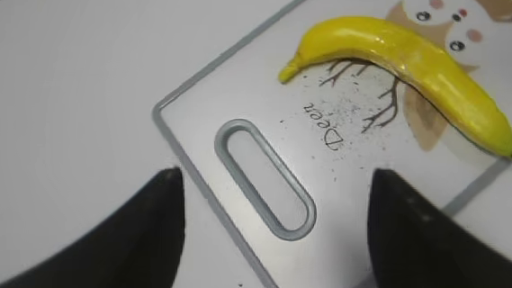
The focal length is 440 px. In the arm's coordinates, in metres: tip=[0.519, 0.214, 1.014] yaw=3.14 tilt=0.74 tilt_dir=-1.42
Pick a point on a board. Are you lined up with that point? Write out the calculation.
Board: pixel (248, 108)
Going straight down, the gripper lands at: (314, 239)
Error right in the image ≈ -0.053 m
Error up in the image ≈ 0.107 m
Image right, in the arm's axes = (cos(yaw), sin(yaw)) = (cos(3.14), sin(3.14)) = (-1.000, 0.002)
Image up, in the arm's axes = (-sin(yaw), cos(yaw)) = (-0.002, -1.000)
Move = error right · image right + error up · image up = -0.053 · (-1.000, 0.002) + 0.107 · (-0.002, -1.000) = (0.053, -0.107) m
New position = tip + move = (0.519, 0.214) + (0.053, -0.107) = (0.572, 0.107) m
Length of the move = √(0.053² + (-0.107)²) = 0.119 m
Lined up (within 0.02 m)? 0.119 ≥ 0.02, so no
